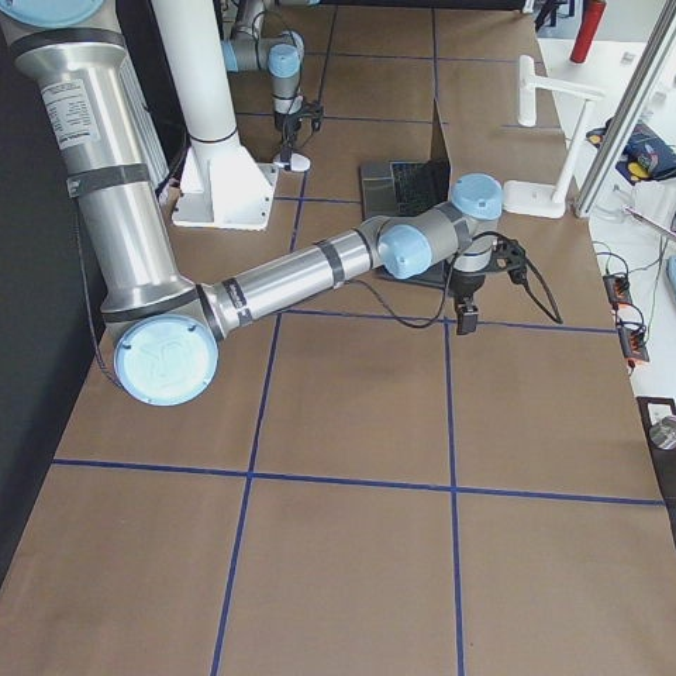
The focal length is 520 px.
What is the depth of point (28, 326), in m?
1.071
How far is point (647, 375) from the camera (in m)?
1.268
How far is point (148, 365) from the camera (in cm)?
60.5
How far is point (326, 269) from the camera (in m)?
0.830
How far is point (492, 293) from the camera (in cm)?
128.7
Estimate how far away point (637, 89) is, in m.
1.141
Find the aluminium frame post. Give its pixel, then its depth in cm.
(662, 48), 105.4 cm
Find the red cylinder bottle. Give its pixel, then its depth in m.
(590, 21), 2.006 m
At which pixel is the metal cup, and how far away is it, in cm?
(671, 431), 108.8 cm
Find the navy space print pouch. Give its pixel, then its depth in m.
(642, 158), 1.728 m
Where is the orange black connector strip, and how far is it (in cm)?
(634, 340), 128.4 cm
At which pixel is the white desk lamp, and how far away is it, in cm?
(521, 199), 145.0 cm
